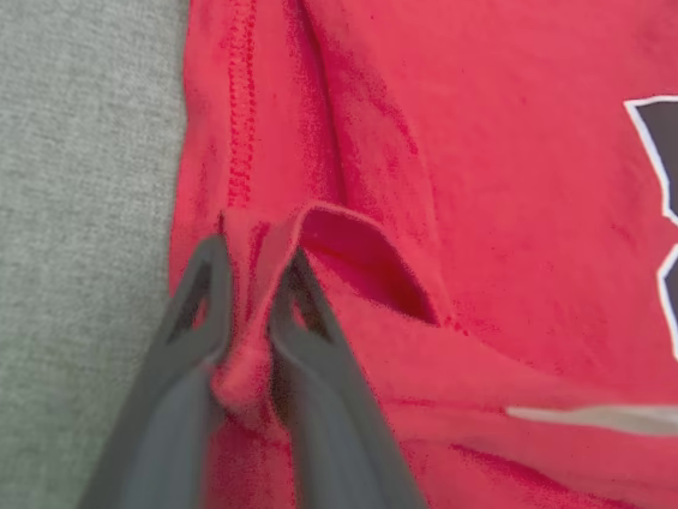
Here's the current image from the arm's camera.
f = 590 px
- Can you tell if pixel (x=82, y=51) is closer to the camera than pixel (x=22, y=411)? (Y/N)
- N
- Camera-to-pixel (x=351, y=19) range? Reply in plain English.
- Around 147 mm.
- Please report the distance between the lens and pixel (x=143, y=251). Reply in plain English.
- Approximately 114 mm.
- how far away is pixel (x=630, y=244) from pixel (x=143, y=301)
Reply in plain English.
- Somewhere around 137 mm.
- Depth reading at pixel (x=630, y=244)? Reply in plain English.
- Around 176 mm.
